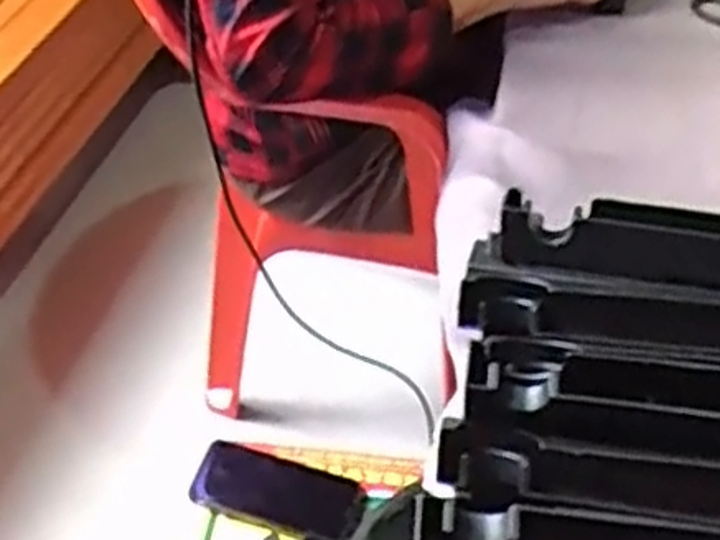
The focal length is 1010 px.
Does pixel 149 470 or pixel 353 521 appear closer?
pixel 353 521

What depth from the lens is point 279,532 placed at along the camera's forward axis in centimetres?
103.5

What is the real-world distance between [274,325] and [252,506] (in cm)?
22.9

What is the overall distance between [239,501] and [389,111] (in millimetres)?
453

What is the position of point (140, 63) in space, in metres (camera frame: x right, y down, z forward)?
(-0.383, -0.361, 1.730)

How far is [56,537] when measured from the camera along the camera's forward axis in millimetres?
1457

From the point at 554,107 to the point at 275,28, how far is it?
9.12 inches

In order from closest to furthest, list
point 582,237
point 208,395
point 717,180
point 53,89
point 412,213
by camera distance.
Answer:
point 582,237 → point 717,180 → point 412,213 → point 208,395 → point 53,89

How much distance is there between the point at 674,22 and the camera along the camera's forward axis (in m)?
0.928

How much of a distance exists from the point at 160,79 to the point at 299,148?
108.4cm

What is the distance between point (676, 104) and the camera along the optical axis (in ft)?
2.672

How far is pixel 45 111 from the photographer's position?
1537mm

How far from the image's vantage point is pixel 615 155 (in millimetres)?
769

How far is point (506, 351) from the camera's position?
0.485 m

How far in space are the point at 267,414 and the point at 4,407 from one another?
44.5 cm

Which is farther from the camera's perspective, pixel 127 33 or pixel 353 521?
pixel 127 33

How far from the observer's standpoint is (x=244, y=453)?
3.704 ft

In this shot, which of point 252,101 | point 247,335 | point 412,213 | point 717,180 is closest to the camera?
point 717,180

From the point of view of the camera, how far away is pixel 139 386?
4.699 ft

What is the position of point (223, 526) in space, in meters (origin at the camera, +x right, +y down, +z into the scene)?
(-0.138, 0.257, 1.030)

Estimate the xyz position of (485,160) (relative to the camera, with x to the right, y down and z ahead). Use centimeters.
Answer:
(9.6, -8.4, 78.6)

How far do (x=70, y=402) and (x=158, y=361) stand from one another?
167 millimetres

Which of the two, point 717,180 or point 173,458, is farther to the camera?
point 173,458
